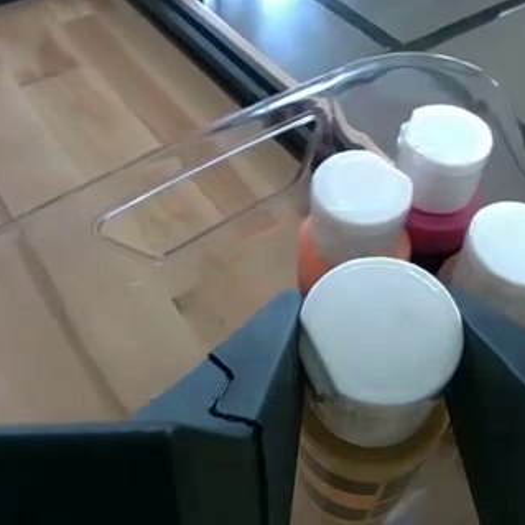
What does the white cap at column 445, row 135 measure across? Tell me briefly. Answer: I'd estimate 0.025 m.
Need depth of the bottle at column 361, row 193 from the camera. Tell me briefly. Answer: That's 0.139 m.
